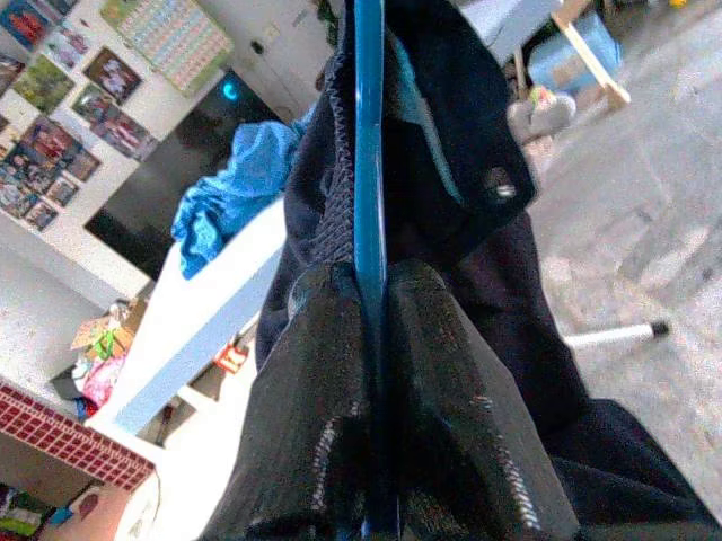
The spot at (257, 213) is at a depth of 72.6 cm.
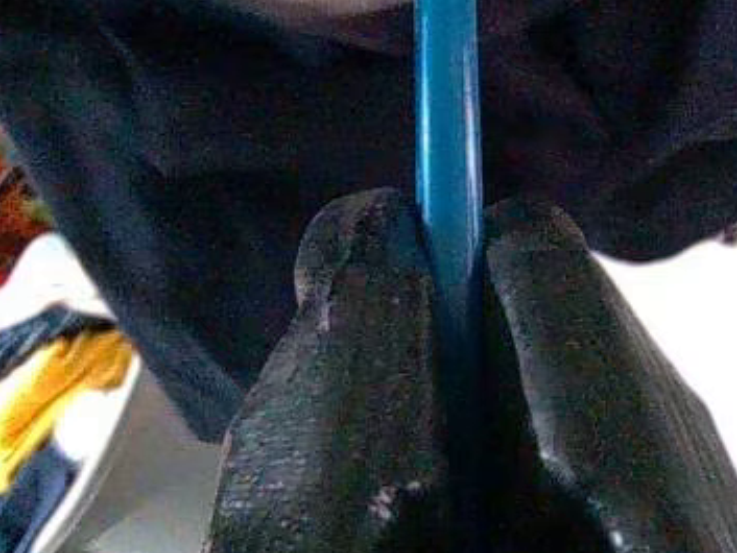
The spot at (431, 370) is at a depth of 6.5 cm.
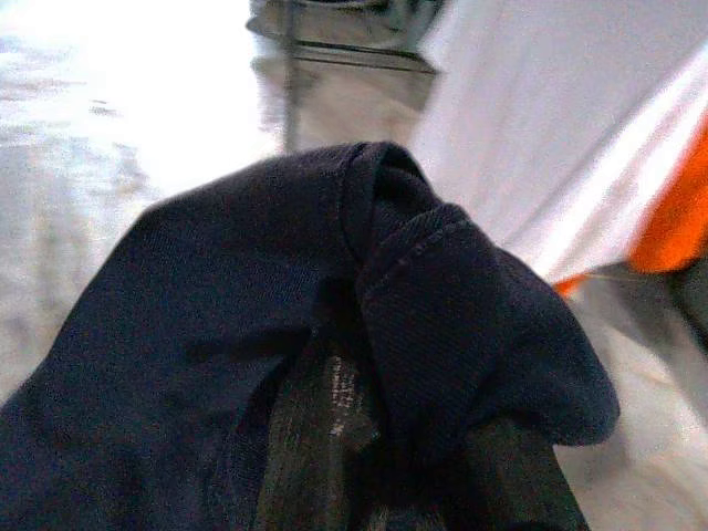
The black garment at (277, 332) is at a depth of 9.8 cm.
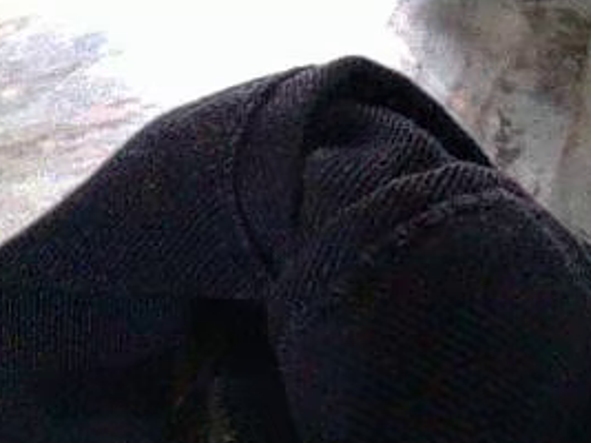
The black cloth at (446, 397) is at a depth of 5.8 cm.
